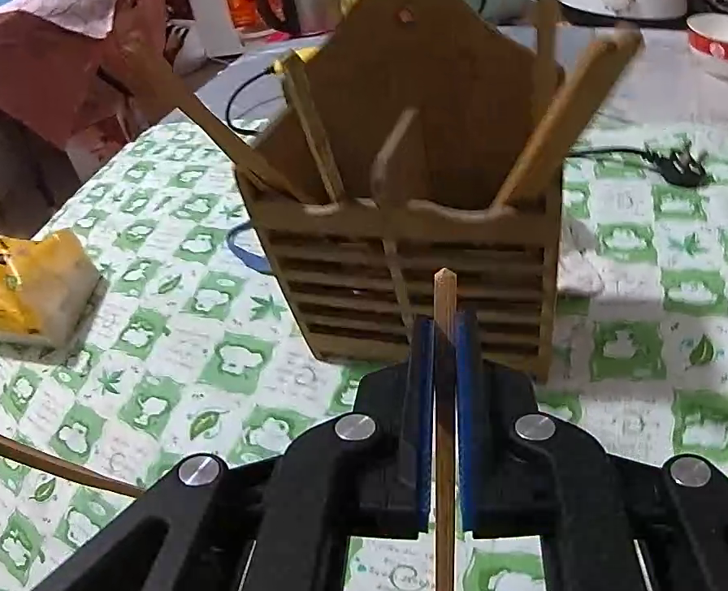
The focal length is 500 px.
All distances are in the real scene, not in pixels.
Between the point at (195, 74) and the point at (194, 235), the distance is 2.39 metres.
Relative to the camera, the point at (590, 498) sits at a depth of 0.06 metres.
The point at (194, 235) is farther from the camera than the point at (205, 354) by 0.09 metres.
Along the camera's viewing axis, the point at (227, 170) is 0.49 metres out.
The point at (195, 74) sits 2.39 metres from the camera.
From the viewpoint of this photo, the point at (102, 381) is 0.33 metres away.
